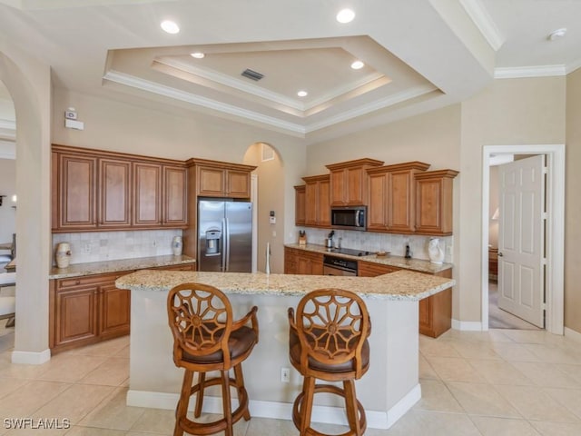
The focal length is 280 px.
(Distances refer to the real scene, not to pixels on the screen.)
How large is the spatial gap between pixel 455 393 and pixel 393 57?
3.41 meters

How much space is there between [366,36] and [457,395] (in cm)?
343

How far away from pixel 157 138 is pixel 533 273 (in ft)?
18.7

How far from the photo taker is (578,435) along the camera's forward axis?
77.6 inches

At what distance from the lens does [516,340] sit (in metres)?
3.49

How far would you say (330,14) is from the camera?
7.13ft

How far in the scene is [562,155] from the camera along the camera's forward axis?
3.56 metres

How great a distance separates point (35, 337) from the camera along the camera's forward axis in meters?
2.88

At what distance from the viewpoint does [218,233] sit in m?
4.21

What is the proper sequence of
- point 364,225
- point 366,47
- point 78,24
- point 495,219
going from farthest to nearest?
point 495,219, point 364,225, point 366,47, point 78,24

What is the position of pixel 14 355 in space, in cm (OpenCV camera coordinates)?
(-282, 141, 287)

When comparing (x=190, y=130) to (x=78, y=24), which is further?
(x=190, y=130)

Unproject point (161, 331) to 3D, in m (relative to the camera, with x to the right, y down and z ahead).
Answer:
(-1.02, 0.89, 2.22)

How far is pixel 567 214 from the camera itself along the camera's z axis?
3.54 m

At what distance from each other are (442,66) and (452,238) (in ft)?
7.19

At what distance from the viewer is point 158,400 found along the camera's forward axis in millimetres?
2230

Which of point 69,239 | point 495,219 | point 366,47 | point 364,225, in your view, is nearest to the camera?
point 366,47

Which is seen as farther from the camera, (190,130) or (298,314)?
(190,130)

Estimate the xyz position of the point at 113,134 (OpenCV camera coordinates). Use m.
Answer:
(-2.42, -1.13, 3.83)

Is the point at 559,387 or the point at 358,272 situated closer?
the point at 559,387

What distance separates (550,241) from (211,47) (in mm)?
4769

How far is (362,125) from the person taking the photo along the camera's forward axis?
4.89 meters

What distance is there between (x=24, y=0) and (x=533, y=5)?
427 centimetres
